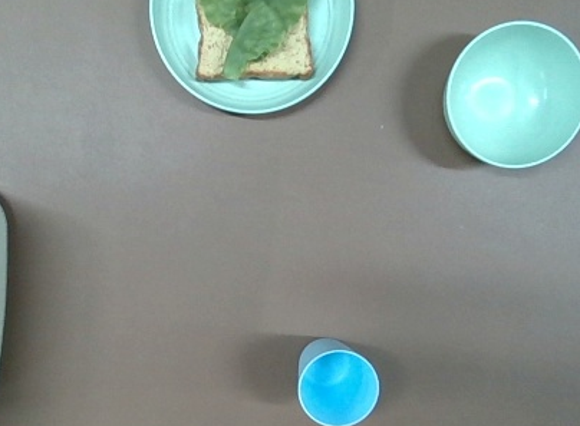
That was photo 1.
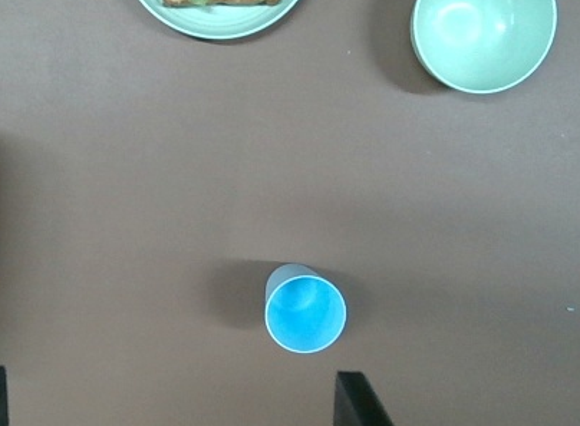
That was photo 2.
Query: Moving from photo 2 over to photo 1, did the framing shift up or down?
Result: up
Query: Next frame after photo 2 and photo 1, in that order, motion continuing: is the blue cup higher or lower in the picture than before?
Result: lower
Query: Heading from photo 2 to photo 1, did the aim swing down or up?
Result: up
